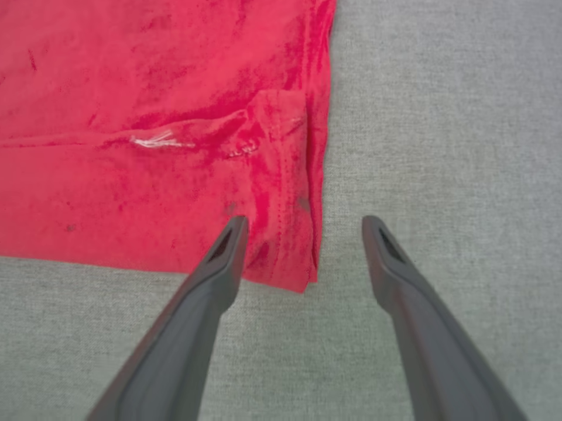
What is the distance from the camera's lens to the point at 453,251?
136 mm

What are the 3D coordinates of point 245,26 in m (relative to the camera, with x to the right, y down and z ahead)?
(-0.020, -0.103, 0.160)

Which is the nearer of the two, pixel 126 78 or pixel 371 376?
pixel 371 376

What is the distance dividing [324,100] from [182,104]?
0.241 ft

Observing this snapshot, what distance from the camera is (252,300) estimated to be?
0.459 feet

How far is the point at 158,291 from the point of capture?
0.470ft

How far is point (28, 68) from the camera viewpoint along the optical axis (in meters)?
0.167

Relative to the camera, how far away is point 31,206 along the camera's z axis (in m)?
0.145

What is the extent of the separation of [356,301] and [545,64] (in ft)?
0.588

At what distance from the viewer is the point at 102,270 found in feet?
0.482

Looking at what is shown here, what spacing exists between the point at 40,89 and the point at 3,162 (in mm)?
44

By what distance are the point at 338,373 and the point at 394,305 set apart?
0.076m

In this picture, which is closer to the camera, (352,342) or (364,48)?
(352,342)

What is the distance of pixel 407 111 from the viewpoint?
0.150 meters

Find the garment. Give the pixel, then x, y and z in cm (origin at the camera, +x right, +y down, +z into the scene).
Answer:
[102,147], at (-8.9, -3.2, 14.7)

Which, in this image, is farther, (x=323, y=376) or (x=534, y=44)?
(x=534, y=44)

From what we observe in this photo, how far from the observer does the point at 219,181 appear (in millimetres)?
143

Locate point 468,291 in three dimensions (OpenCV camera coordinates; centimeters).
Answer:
(9.2, 4.0, 13.3)
